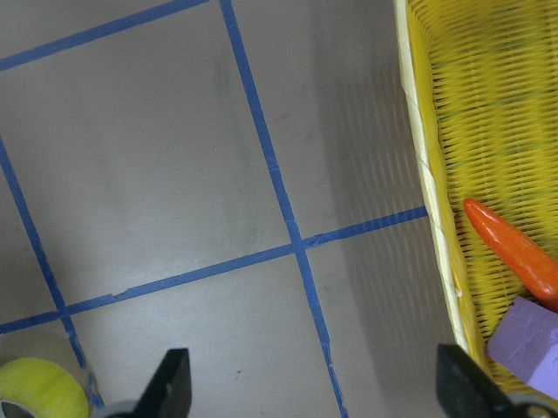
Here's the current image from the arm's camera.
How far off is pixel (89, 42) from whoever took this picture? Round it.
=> 35 centimetres
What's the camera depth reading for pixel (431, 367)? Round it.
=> 40 centimetres
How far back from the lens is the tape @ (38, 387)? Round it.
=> 38 centimetres
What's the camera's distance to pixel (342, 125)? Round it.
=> 36 centimetres
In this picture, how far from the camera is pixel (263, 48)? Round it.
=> 35 centimetres
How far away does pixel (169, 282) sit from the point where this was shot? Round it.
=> 39 centimetres
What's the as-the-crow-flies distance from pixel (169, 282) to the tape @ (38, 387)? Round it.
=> 15 centimetres
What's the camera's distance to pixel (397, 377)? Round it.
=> 40 centimetres
